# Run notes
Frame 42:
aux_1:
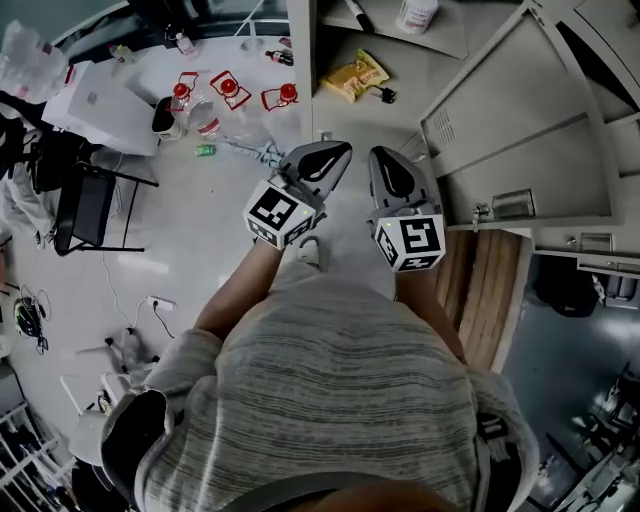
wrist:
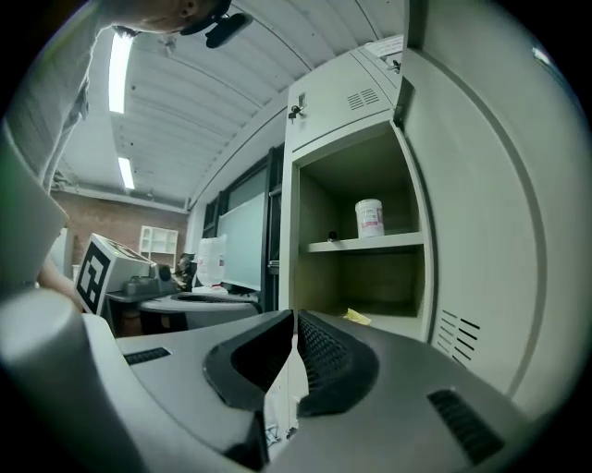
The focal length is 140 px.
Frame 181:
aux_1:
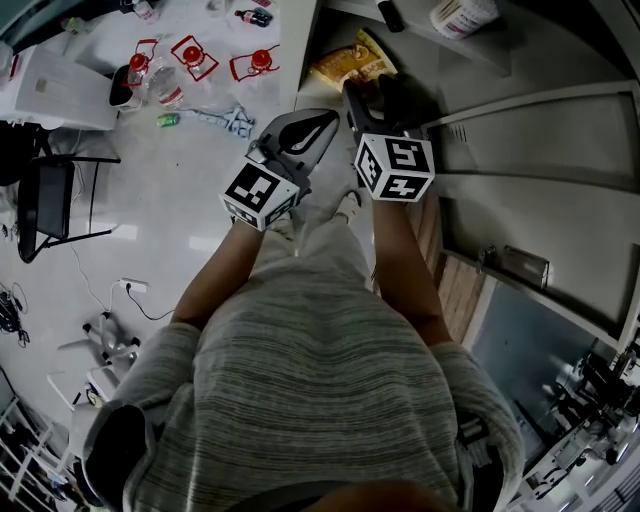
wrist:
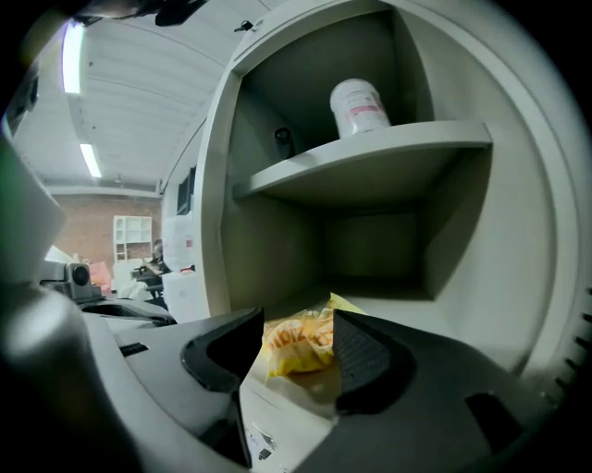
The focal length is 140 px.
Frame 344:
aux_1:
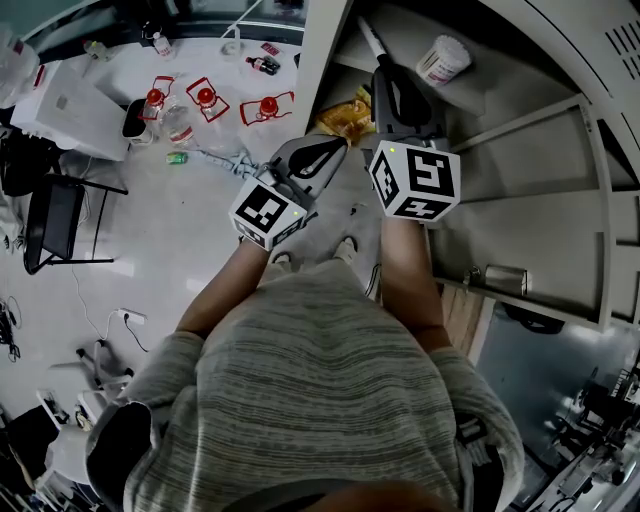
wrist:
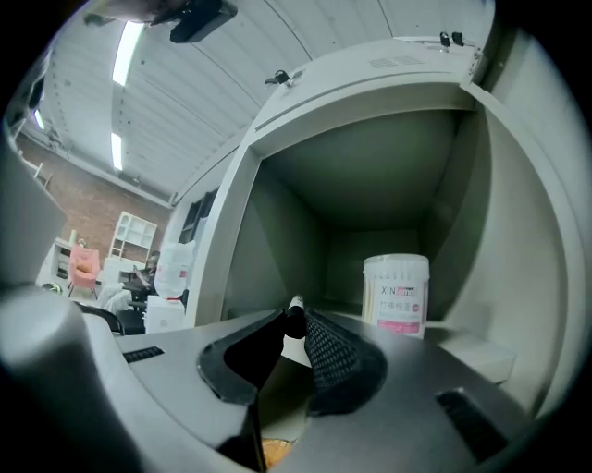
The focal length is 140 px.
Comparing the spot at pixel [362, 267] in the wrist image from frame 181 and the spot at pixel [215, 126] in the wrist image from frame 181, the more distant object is the spot at pixel [362, 267] in the wrist image from frame 181.
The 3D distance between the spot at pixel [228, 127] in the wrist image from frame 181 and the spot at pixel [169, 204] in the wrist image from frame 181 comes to 3748 millimetres.
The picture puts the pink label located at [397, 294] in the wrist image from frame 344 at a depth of 80 millimetres.
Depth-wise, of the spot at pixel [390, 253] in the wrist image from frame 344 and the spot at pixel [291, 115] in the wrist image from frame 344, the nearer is the spot at pixel [291, 115] in the wrist image from frame 344.
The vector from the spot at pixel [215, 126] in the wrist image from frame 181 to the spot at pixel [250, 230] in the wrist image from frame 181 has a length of 155 millimetres.
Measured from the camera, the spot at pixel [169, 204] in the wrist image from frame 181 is 2512 millimetres away.
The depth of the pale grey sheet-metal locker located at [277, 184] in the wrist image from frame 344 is 252 millimetres.
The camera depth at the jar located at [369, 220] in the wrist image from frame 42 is 253 millimetres.
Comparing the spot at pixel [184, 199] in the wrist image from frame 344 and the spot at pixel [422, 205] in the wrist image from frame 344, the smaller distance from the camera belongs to the spot at pixel [422, 205] in the wrist image from frame 344.
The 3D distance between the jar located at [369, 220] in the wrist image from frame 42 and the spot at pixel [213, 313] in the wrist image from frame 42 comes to 279 millimetres.
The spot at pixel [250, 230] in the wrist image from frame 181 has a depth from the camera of 216 millimetres.
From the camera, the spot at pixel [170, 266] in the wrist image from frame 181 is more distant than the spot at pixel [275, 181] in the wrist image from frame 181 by 736 millimetres.
